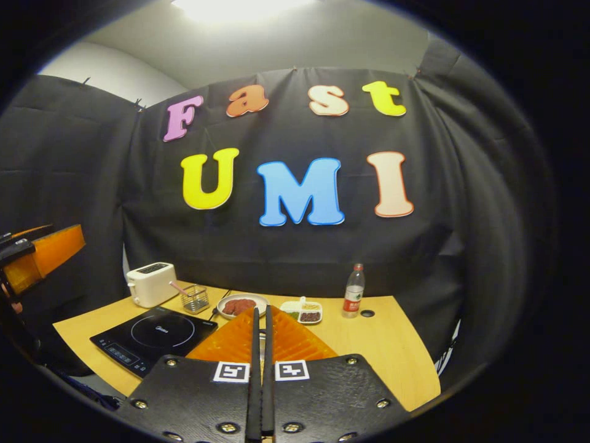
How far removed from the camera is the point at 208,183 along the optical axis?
2.740 ft

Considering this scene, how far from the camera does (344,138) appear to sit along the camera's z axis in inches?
28.21

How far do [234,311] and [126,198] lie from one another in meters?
1.018

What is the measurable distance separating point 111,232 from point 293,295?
118.7cm

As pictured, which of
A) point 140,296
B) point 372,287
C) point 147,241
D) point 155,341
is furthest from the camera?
point 147,241

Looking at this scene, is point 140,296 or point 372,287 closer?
point 140,296

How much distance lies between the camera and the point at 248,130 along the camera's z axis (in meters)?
0.782

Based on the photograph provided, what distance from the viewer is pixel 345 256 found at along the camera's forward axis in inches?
29.65

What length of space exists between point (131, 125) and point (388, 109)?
165.8 cm

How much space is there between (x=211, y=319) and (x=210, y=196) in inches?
23.44

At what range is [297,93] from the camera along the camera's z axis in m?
0.727

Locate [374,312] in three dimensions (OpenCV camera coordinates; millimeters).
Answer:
(309, 367, 615)

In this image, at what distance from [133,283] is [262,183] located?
0.705 meters

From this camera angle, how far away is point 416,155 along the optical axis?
2.172 feet

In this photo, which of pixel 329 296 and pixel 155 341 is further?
pixel 329 296

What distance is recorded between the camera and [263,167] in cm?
78.1

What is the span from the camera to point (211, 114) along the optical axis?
0.816m

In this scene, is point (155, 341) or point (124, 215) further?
point (124, 215)

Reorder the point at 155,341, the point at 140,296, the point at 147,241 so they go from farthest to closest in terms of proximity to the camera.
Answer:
the point at 147,241 → the point at 140,296 → the point at 155,341

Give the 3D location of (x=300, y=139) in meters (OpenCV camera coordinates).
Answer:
(0.034, -0.379, 0.747)

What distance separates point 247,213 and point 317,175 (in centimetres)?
34.0

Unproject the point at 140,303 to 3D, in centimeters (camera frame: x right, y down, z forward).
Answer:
(-58.7, 37.1, 53.0)

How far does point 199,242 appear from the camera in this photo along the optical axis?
2.842 feet
